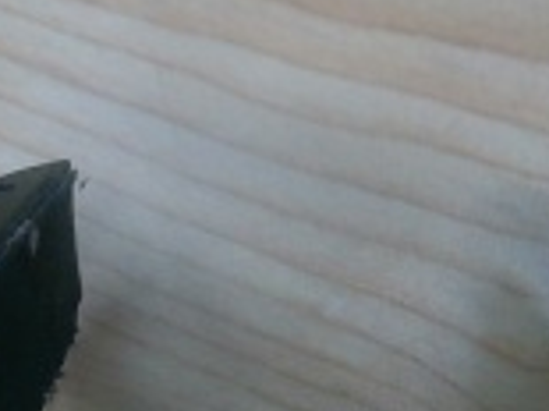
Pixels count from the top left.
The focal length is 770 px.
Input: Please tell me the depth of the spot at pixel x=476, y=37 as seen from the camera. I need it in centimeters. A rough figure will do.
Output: Somewhere near 13 cm.
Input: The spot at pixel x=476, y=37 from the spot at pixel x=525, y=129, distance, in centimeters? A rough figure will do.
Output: Just about 2 cm.
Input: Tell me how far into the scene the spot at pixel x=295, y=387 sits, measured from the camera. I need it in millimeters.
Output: Roughly 104 mm.
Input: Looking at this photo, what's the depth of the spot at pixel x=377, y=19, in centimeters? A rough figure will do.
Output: That's 13 cm.
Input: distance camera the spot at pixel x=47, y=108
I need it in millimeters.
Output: It's 123 mm away.
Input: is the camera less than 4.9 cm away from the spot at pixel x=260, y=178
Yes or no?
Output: no
